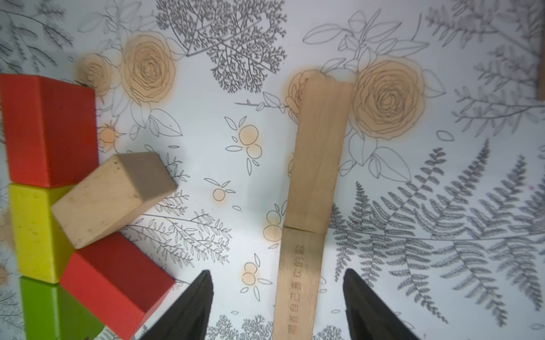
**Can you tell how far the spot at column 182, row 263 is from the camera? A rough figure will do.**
approximately 14 cm

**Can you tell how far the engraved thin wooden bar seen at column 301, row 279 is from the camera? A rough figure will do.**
approximately 11 cm

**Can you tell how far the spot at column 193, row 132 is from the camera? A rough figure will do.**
approximately 13 cm

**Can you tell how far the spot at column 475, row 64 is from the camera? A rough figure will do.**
approximately 10 cm

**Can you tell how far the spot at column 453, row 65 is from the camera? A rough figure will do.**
approximately 10 cm

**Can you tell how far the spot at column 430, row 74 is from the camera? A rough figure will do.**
approximately 10 cm

